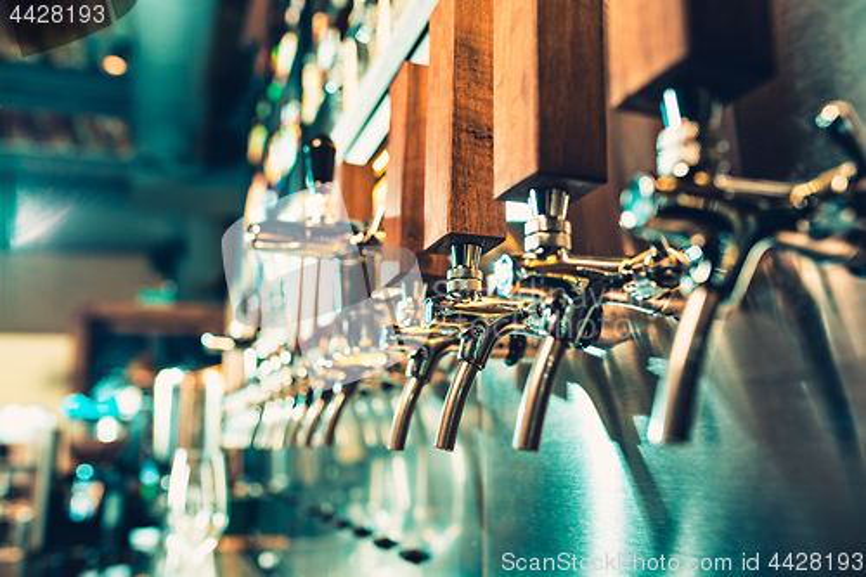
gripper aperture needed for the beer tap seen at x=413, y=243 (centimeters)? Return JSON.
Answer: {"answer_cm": 4.4}
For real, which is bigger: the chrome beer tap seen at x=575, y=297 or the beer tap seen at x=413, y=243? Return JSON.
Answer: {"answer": "beer tap"}
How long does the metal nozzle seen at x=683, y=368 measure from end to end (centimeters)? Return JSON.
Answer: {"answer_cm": 6.2}
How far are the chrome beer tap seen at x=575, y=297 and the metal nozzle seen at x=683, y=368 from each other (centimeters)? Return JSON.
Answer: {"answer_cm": 11.8}
